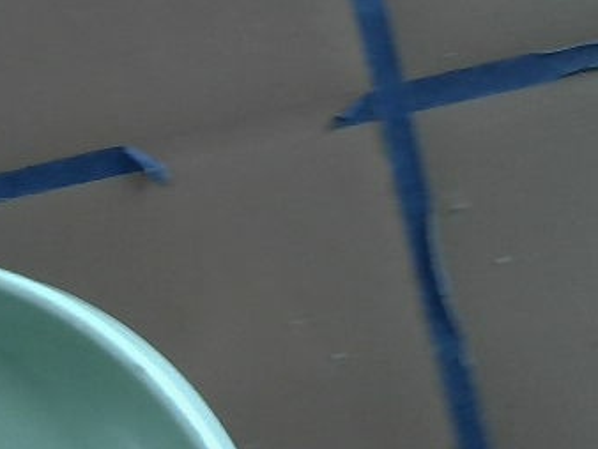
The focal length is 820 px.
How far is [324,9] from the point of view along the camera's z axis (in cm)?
26.0

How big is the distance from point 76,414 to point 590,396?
15.7 cm

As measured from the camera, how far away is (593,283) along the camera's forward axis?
0.858 feet

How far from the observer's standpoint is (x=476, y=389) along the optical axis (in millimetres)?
270

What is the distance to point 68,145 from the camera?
276 mm

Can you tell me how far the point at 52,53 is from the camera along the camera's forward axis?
0.27 m

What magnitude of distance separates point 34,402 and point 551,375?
0.516 ft

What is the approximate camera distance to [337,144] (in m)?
0.27

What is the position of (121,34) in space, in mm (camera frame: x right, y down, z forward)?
(-60, -64, 269)

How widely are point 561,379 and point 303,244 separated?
0.09m

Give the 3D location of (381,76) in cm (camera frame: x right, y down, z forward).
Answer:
(2.6, -4.7, 26.1)

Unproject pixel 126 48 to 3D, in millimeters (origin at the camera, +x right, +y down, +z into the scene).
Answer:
(-58, -60, 270)

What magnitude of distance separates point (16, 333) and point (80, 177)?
93 mm

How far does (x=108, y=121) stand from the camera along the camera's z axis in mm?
274

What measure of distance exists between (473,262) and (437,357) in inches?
1.28

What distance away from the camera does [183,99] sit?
0.27 meters

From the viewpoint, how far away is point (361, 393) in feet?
0.90

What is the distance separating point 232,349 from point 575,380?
0.11 metres
